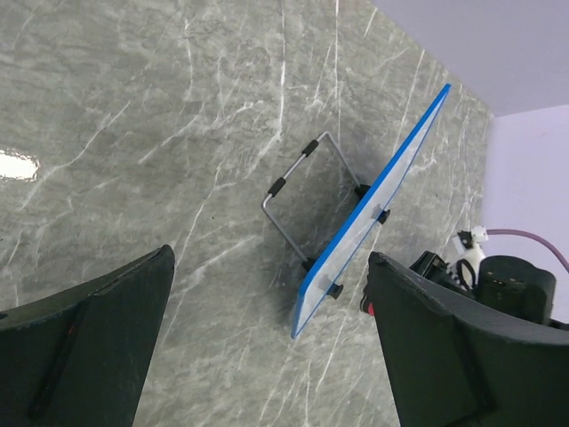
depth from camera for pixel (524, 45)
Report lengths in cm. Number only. 60.5
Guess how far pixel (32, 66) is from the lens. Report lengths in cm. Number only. 27.9
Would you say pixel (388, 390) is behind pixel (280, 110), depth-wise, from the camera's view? Yes.
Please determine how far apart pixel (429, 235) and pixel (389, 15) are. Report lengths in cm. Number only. 40.2
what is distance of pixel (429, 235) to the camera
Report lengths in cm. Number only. 68.1
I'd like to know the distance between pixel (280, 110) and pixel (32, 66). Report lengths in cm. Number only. 25.6
